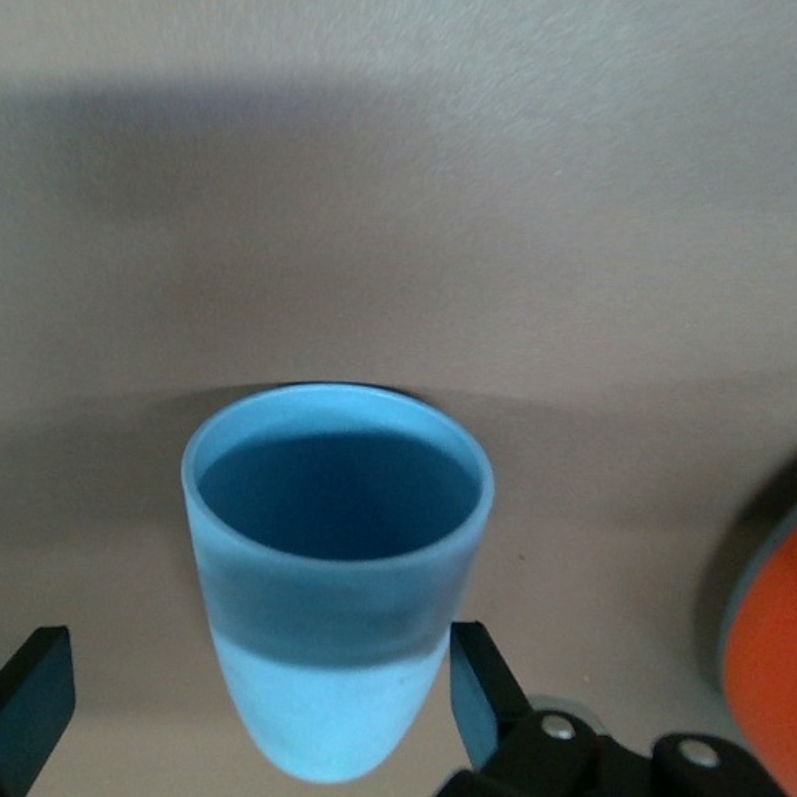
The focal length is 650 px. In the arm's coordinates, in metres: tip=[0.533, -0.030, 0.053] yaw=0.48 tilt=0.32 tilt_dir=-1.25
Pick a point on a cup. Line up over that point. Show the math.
Cup: at (339, 498)
Spot straight below the gripper: (262, 634)
Error right in the picture ≈ 0.019 m
Error up in the picture ≈ 0.014 m
Picture right, in the arm's axes = (cos(yaw), sin(yaw)) = (cos(0.48), sin(0.48)) = (0.887, 0.462)
Picture up, in the arm's axes = (-sin(yaw), cos(yaw)) = (-0.462, 0.887)
Move = error right × picture right + error up × picture up = 0.019 × (0.887, 0.462) + 0.014 × (-0.462, 0.887) = (0.010, 0.021) m
Target = tip + move = (0.533, -0.030) + (0.010, 0.021) = (0.543, -0.009) m
Distance to move = √(0.010² + 0.021²) = 0.023 m
Lined up before moving (within 0.02 m)? 0.023 ≥ 0.02, so no
